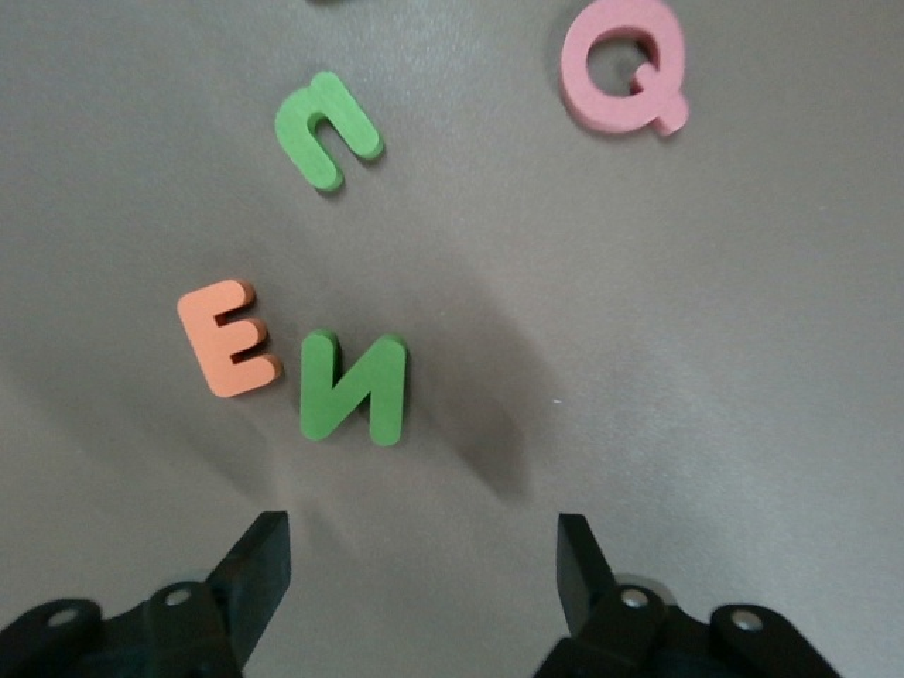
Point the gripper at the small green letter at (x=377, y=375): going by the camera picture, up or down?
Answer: up
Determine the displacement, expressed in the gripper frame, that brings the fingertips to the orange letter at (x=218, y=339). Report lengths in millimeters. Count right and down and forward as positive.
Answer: (-58, -64, -3)
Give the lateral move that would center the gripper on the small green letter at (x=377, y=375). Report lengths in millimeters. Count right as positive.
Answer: -12
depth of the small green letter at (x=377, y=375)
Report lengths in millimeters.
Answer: 157
